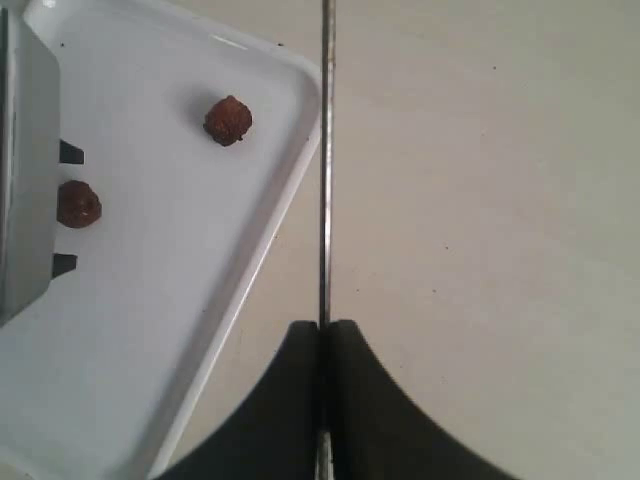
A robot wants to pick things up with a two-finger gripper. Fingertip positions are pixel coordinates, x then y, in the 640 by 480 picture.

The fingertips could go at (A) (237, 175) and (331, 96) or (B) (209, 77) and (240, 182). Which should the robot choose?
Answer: B

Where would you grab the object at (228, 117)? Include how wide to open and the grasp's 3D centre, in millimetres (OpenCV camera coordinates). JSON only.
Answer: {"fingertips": [[208, 101], [258, 153]], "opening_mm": 42, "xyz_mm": [-48, -52, 275]}

